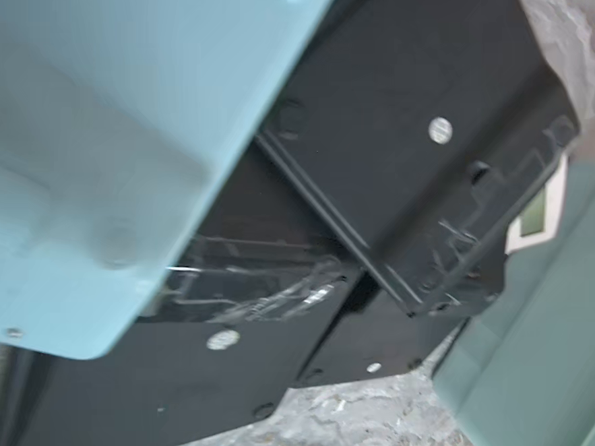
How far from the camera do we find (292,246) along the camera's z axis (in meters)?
0.186

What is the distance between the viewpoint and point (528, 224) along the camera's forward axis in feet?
0.994

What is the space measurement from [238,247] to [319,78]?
6.3cm

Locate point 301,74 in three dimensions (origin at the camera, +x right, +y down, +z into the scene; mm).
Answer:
(3, -47, 159)

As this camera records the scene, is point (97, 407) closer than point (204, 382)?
Yes

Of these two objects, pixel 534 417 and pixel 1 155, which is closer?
pixel 1 155

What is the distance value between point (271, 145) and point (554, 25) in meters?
0.230

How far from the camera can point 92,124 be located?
0.124 meters

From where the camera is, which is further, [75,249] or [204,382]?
[204,382]

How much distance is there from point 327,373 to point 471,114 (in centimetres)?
17.3

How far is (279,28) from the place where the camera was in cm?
13.8

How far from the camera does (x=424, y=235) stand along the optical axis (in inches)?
7.13

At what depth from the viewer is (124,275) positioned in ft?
0.422

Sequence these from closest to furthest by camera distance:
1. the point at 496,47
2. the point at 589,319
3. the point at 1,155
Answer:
the point at 1,155 < the point at 496,47 < the point at 589,319

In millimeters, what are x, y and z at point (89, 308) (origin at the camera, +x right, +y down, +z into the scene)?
(-53, 22, 137)

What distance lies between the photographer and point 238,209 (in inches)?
6.78

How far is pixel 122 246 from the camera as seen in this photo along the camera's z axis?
0.416 ft

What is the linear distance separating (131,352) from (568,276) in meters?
0.310

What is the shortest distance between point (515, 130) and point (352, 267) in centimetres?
9.2

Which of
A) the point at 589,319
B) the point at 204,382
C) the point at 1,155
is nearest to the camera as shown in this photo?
the point at 1,155

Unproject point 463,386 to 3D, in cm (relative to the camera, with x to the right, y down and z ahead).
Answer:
(14.3, 13.3, 36.6)

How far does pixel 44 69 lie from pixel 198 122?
0.034 metres

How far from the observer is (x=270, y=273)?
185mm
